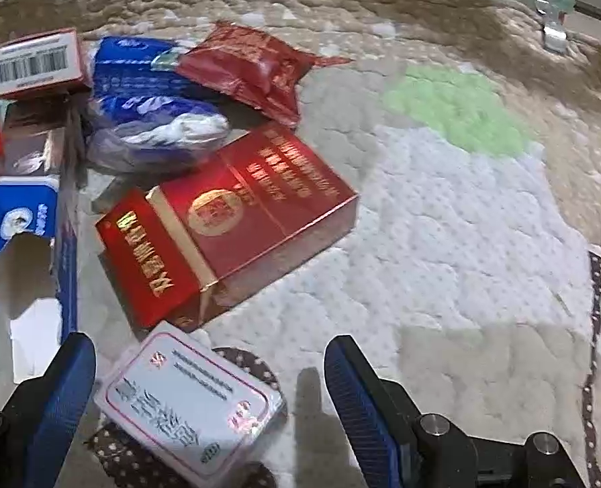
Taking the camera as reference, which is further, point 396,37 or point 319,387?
point 396,37

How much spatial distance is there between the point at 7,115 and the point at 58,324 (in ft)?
0.336

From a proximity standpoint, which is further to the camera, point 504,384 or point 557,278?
point 557,278

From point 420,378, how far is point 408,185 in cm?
8.6

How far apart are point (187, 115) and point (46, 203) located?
2.59 inches

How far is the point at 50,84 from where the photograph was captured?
0.132 meters

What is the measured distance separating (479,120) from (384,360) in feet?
0.477

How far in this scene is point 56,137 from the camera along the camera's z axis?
0.489 ft

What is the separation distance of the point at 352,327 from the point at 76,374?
0.317 feet

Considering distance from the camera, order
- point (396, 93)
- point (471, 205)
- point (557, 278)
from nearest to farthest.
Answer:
point (557, 278), point (471, 205), point (396, 93)

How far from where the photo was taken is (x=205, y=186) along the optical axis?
0.159 m

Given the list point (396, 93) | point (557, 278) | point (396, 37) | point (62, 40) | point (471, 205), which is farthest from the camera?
point (396, 37)

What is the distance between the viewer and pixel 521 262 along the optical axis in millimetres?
162

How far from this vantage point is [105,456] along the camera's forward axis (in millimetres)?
122

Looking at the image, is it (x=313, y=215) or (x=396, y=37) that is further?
(x=396, y=37)

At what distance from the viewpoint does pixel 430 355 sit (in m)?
0.144

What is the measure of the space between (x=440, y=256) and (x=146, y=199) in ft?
0.401

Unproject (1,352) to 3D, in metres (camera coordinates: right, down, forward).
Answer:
(-0.128, 0.050, 0.142)

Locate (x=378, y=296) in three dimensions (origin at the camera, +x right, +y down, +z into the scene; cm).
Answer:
(3.1, 2.0, 15.7)

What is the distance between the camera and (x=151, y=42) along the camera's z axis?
206 mm

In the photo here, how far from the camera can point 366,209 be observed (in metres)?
0.179

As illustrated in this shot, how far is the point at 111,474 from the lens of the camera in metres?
0.119

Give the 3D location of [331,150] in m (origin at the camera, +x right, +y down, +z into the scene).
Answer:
(0.016, -0.045, 0.198)
